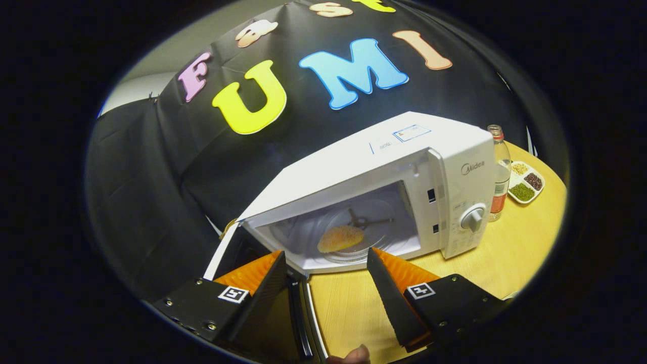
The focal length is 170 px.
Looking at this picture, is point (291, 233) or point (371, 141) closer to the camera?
point (371, 141)

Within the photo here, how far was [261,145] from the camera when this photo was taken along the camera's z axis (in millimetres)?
562

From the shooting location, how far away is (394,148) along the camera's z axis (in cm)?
19.6

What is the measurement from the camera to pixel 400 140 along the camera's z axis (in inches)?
8.32

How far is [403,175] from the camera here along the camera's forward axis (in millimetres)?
174

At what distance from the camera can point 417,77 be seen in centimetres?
38.2

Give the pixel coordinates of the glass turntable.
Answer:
(369, 227)

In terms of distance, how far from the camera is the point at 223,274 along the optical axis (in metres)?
0.14

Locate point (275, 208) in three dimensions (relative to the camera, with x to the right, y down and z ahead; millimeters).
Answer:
(-74, 38, 233)

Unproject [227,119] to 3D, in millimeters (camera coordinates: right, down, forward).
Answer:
(-396, -304, 519)

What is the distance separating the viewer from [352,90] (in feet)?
1.50

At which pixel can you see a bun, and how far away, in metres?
(340, 238), 0.361 metres

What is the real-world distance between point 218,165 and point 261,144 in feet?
0.84

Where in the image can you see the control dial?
(473, 217)

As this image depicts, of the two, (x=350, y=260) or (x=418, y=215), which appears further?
(x=350, y=260)

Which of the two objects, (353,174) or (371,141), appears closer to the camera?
(353,174)

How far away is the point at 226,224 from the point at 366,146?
862 millimetres

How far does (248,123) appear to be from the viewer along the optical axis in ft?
1.72

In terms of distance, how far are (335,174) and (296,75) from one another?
49.0 centimetres

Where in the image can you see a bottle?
(499, 172)

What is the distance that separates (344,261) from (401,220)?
0.16 m
